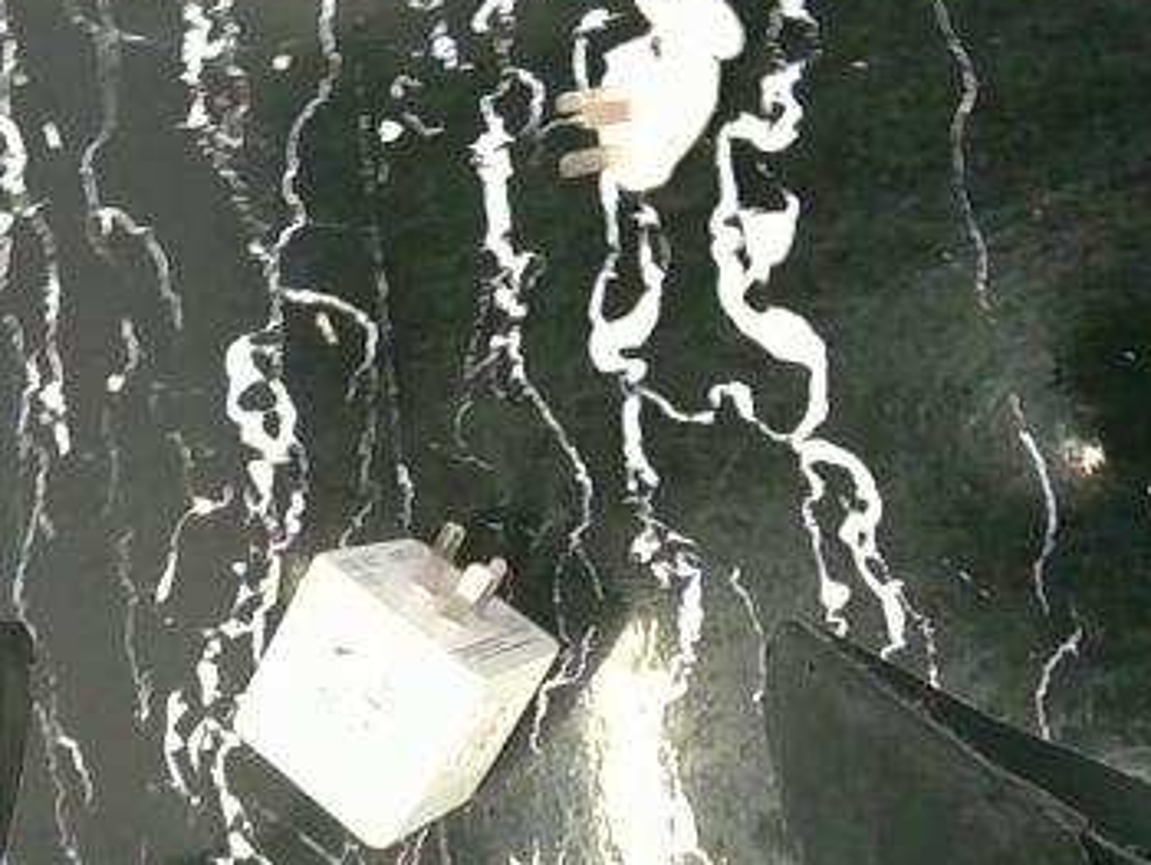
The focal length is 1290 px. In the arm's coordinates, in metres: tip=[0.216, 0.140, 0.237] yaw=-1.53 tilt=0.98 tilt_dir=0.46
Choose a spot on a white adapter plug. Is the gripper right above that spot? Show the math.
White adapter plug: pixel (399, 675)
Going straight down, the gripper lands at: (836, 555)
Offset right in the image: about -0.098 m
Offset up in the image: about -0.032 m
Image right, in the arm's axes = (cos(yaw), sin(yaw)) = (cos(-1.53), sin(-1.53)) = (0.041, -0.999)
Image up, in the arm's axes = (-sin(yaw), cos(yaw)) = (0.999, 0.041)
Move = offset right * image right + offset up * image up = -0.098 * (0.041, -0.999) + (-0.032) * (0.999, 0.041) = (-0.036, 0.097) m
New position = tip + move = (0.216, 0.140) + (-0.036, 0.097) = (0.180, 0.237) m
Distance to move = sqrt((-0.036)^2 + 0.097^2) = 0.103 m
Lined up (within 0.02 m)? 0.103 >= 0.02, so no
